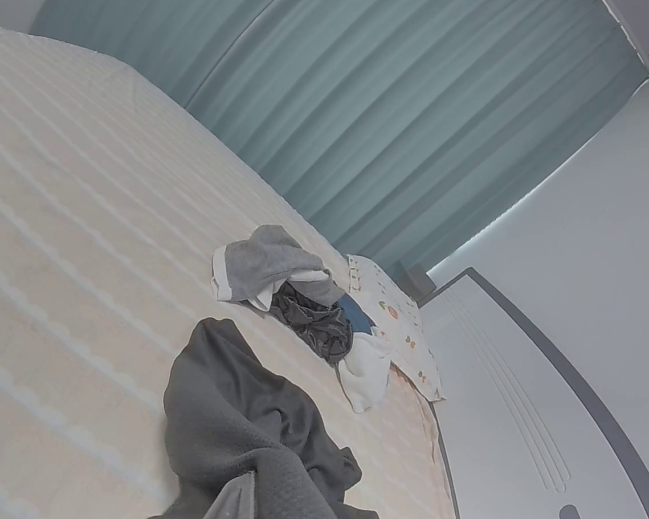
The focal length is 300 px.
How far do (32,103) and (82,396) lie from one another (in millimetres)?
636

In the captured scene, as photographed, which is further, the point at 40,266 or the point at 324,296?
the point at 324,296

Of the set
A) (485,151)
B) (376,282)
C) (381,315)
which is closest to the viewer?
(381,315)

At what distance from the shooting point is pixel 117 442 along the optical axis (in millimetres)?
179

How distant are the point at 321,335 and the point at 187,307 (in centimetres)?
29.3

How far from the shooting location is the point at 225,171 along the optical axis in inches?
40.10

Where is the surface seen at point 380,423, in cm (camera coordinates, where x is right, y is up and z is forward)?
(13.8, -35.5, 59.8)

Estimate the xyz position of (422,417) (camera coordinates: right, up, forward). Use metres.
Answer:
(0.318, -0.462, 0.815)

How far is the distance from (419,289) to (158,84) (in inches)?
75.62

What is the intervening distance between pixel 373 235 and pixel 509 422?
50.57 inches

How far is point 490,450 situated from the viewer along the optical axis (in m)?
0.635

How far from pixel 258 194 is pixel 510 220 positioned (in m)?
1.355

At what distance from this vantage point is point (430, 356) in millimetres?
1004

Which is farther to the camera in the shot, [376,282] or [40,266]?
[376,282]

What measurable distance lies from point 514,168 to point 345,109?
1013mm

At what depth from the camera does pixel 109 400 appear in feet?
0.659

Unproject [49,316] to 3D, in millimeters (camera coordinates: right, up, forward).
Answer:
(-264, -42, 206)

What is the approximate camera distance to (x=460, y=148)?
1.633 meters

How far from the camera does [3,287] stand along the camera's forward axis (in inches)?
7.13

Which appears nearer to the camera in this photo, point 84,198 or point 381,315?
point 84,198

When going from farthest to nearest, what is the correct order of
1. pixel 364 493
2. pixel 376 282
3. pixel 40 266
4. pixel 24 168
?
1. pixel 376 282
2. pixel 364 493
3. pixel 24 168
4. pixel 40 266

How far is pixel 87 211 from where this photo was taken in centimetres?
34.8

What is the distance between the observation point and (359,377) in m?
0.553
